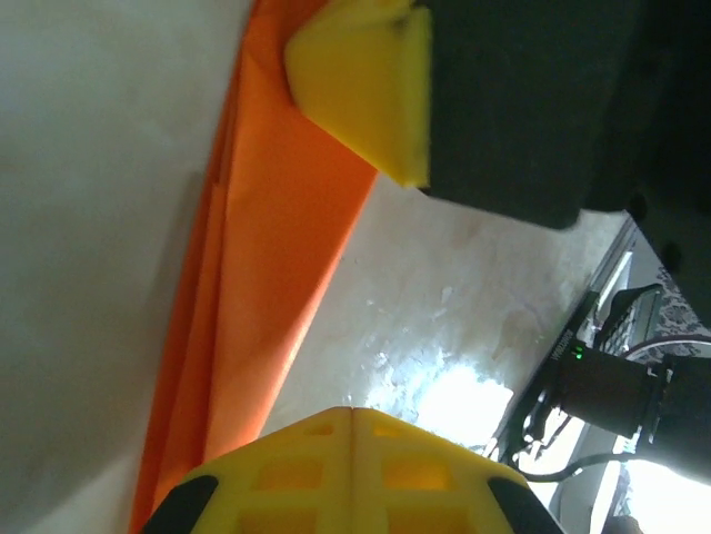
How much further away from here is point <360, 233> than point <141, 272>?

around 4.9 cm

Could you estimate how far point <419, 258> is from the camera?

around 16.4 cm

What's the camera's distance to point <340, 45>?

around 7.8 cm

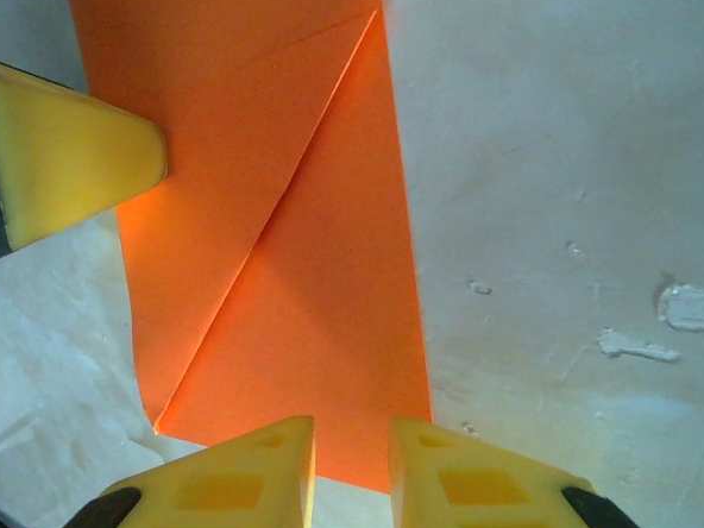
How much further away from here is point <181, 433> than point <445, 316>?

around 5.8 cm

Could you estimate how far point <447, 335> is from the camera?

around 9.0 cm

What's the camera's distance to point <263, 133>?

around 10.3 cm

